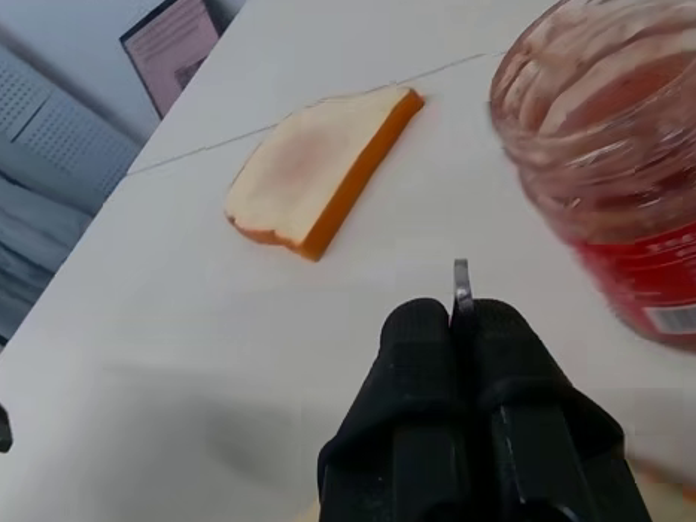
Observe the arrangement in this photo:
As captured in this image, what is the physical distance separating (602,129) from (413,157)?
18.6 centimetres

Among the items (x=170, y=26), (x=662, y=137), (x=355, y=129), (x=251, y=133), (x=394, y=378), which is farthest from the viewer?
(x=170, y=26)

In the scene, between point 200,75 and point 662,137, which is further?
point 200,75

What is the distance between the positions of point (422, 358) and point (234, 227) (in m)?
0.331

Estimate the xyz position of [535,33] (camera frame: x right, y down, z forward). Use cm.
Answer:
(4.4, -5.3, 13.5)

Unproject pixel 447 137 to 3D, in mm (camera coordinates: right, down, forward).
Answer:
(49, -59, 283)

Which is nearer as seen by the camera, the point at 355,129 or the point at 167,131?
the point at 355,129

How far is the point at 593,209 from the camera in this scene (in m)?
0.122

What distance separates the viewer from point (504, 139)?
12.7 centimetres

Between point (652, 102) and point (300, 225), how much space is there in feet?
0.698

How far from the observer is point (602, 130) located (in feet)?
0.365

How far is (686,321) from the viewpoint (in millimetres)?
137

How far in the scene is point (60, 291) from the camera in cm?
58.2

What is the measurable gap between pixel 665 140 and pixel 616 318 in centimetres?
7.5

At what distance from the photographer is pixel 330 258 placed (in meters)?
0.292

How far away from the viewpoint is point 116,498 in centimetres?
29.7

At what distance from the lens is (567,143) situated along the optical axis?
0.116 metres

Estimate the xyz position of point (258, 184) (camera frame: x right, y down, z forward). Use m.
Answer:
(-0.055, -0.047, 0.369)

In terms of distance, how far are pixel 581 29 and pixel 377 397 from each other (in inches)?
3.98

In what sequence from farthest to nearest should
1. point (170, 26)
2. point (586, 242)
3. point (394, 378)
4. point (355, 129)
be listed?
point (170, 26) > point (355, 129) > point (586, 242) > point (394, 378)

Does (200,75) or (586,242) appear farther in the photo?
(200,75)

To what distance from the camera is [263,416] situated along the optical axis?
0.256m
